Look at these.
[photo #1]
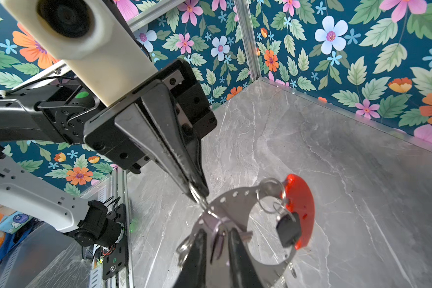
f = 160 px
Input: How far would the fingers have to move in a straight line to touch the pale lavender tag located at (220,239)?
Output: Around 4 millimeters.
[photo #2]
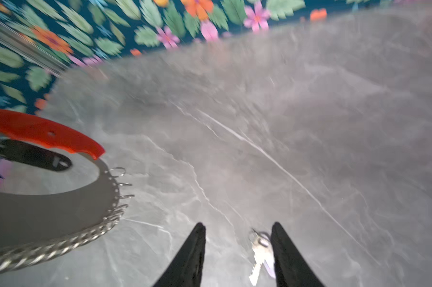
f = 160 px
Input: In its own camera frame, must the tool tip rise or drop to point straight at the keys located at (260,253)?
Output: Down.
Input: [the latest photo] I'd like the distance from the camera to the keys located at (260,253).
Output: Around 213 millimeters.
